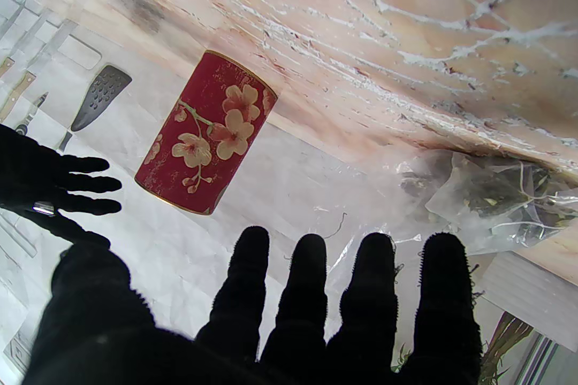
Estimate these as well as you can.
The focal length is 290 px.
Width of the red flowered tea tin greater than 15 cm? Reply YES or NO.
NO
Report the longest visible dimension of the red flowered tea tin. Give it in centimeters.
16.1 cm
